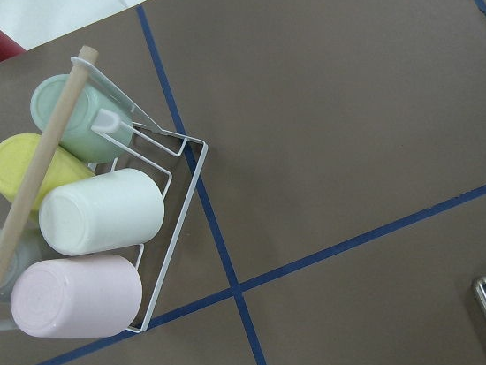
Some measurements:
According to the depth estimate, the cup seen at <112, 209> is 34.5 cm from the camera.
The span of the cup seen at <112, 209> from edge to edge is 6.3 cm.
